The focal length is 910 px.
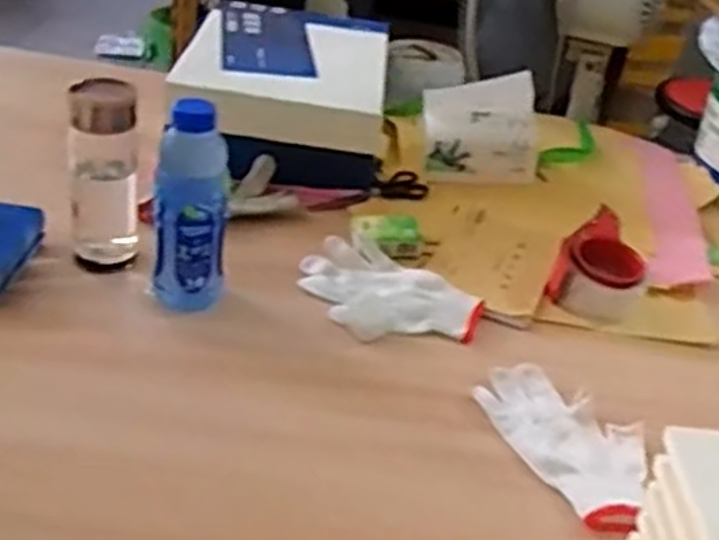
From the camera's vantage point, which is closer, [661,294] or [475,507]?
[475,507]

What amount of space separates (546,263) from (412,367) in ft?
0.83

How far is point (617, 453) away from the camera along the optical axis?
77.1 cm

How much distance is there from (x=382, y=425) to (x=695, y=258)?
0.49m

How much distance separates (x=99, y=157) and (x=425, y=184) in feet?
1.34

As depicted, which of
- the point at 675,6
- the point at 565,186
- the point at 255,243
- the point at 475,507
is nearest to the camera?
the point at 475,507

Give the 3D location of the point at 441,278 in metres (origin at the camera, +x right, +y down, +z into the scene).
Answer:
(0.086, 0.009, 0.943)

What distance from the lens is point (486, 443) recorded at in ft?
2.56

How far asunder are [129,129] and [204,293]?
0.17 m

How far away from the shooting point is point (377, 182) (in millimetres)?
1109

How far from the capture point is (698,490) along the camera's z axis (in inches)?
22.60

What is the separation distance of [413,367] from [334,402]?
89mm

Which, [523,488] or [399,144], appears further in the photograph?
[399,144]

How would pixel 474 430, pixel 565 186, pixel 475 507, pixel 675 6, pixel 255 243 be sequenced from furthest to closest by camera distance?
pixel 675 6 > pixel 565 186 > pixel 255 243 > pixel 474 430 > pixel 475 507

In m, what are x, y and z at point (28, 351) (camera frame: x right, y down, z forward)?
(-0.288, 0.071, 0.799)

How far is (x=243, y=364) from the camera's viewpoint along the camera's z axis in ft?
2.75

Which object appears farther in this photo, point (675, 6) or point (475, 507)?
point (675, 6)

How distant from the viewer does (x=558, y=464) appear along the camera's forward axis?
0.76 metres

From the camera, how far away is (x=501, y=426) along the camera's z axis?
0.79m

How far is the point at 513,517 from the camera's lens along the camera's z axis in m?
0.71

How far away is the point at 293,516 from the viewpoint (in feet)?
2.24

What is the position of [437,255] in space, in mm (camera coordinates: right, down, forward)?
(86, -16, 1002)

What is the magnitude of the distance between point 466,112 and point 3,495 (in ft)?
2.25
